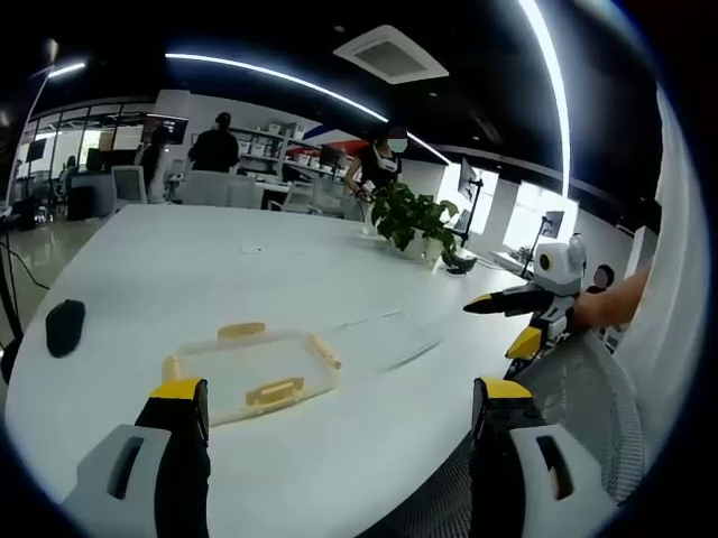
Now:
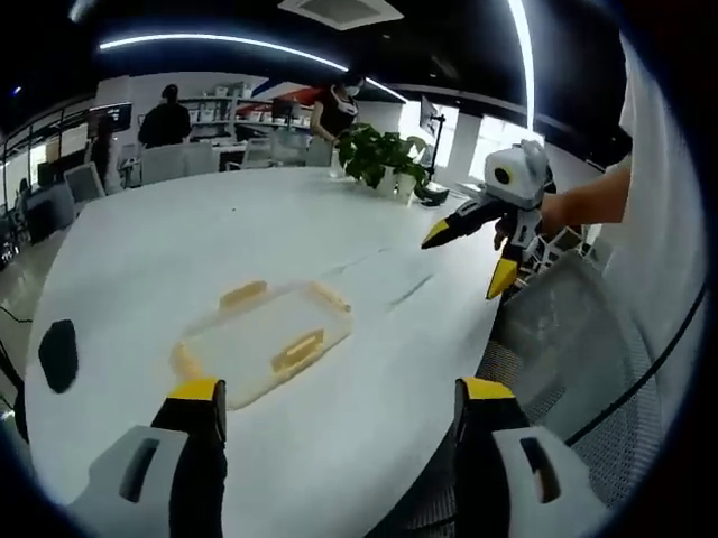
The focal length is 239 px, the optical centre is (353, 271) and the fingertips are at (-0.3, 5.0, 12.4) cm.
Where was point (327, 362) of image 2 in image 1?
[302, 409]
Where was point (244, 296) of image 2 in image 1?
[240, 332]
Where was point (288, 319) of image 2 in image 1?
[277, 363]
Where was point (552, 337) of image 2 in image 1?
[555, 417]
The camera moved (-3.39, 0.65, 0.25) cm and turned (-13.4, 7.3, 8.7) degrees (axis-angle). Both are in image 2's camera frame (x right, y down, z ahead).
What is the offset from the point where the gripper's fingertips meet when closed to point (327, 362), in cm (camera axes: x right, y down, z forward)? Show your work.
Same point in image 1: (302, 409)
Lens distortion: large, but it mostly cancels out here
Corrected for the turn = (302, 409) rotated by (13.4, -7.3, -8.7) degrees = (292, 353)
Disparity in x = 292 - 327 = -35 px
Pixels from centre = 292 - 353 = -61 px
Depth = (focal length * move right - pixels from centre * move ahead) / disparity = (239 * (-3.39) - (-61) * 0.25) / (-35) = (-810.21 - (-15.25)) / (-35) = -794.96 / (-35) = 22.7 cm
Right of the camera ≈ -2.7 cm
Down from the camera ≈ 9.2 cm
Offset = (right, down, depth) - fingertips = (-2.7, 9.2, 22.7) - (-0.3, 5.0, 12.4) = (-2.4, 4.2, 10.3) cm
If I closed now, would that point be between the fingertips? no
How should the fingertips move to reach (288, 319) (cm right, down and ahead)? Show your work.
Same point in image 1: (277, 363)
Lens distortion: too large to triangulate
Estimated depth ≈ 25.7 cm
Right of the camera ≈ -7.3 cm
Down from the camera ≈ 5.4 cm
Offset = (right, down, depth) - fingertips = (-7.3, 5.4, 25.7) - (-0.3, 5.0, 12.4) = (-7.0, 0.4, 13.3) cm
If I closed now, would that point be between the fingertips? no
